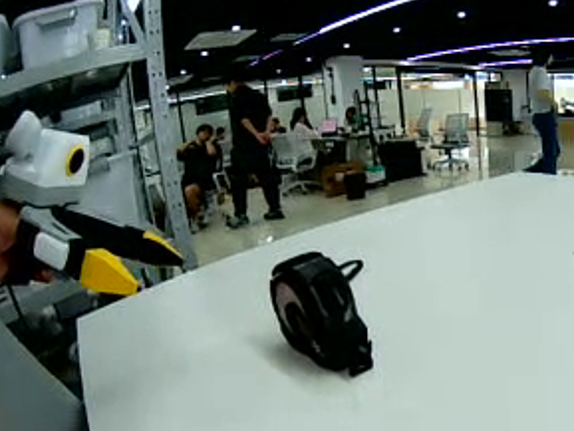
Measured point to point, the tape measure at (x=320, y=312) and pixel (x=320, y=70) are 598 cm apart.
Measured point to point, pixel (x=402, y=112) and pixel (x=418, y=370) are 549 cm apart.
The distance from pixel (x=308, y=42) to pixel (x=563, y=310) is 603 cm.
Measured from the camera, the farther of pixel (x=418, y=370) and pixel (x=308, y=42) is pixel (x=308, y=42).
Seen from the camera, of pixel (x=402, y=112) and pixel (x=563, y=310) the further one is pixel (x=402, y=112).
The z-distance from the camera to the tape measure at (x=320, y=312) is 31 cm.
Pixel (x=227, y=384) sits 33 cm from the camera.
The front-to-back separation from pixel (x=100, y=120) back to pixel (x=320, y=70) is 379 cm.
